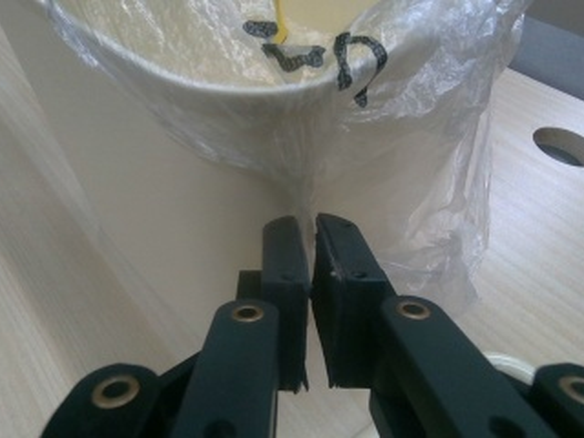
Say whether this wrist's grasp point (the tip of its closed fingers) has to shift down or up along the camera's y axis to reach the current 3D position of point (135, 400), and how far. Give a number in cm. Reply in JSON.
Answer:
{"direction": "down", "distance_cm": 1.8}

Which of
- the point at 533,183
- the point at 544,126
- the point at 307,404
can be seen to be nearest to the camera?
the point at 307,404

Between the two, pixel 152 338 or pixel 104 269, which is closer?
pixel 152 338

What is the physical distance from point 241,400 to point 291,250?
4.4 cm

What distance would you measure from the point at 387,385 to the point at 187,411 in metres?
0.039

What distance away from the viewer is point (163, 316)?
0.194 metres

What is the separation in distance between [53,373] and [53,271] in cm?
5.7

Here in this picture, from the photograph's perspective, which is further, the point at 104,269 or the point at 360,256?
the point at 104,269

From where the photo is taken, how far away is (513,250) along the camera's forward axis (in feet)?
0.803

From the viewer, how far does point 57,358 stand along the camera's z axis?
6.89 inches

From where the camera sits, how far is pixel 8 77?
1.043 ft

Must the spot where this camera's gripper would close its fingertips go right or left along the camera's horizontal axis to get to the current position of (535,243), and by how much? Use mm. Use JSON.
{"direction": "right", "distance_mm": 147}

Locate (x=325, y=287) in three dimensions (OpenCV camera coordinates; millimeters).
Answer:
(7, 15, 85)

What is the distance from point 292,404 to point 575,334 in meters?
0.152

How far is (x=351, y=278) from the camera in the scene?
0.077 metres

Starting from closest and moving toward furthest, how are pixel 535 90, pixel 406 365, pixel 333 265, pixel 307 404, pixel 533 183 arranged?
1. pixel 406 365
2. pixel 333 265
3. pixel 307 404
4. pixel 533 183
5. pixel 535 90

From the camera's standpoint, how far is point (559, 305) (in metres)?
0.223

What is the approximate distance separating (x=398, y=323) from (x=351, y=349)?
0.015 meters

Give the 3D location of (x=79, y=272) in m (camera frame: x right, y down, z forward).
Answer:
(-0.114, 0.029, 0.205)

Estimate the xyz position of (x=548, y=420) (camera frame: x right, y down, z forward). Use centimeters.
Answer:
(3.4, 2.7, 5.5)

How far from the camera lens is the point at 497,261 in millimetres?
238

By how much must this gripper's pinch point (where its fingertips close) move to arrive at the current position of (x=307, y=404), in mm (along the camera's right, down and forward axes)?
(4, 75, 62)

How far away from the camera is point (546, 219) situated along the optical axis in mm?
266

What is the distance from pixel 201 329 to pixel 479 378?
0.152 m

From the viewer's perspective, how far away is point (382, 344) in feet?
0.229

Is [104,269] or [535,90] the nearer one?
[104,269]

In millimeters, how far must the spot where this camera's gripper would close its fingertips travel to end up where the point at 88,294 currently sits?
140
